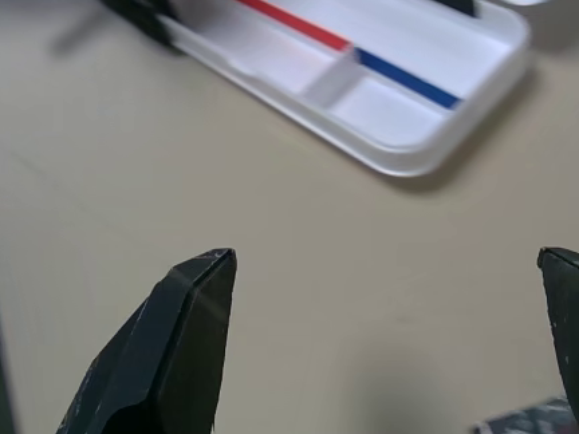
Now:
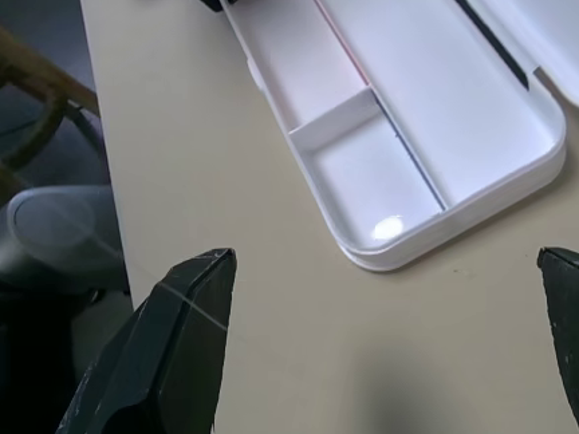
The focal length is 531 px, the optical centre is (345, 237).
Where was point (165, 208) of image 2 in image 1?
[31, 255]
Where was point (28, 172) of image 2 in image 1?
out of view
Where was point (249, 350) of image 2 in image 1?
hidden
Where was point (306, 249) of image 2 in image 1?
hidden
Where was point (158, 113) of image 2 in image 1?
[25, 166]
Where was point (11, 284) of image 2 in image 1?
out of view
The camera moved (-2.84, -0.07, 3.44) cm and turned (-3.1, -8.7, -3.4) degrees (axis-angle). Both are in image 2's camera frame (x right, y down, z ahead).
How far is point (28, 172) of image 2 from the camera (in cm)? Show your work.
Same point in image 1: out of view, so can't triangulate
Depth by eye ≈ 140.5 cm
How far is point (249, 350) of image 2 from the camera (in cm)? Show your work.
Same point in image 1: hidden, so can't triangulate
Depth by eye ≈ 18.2 cm
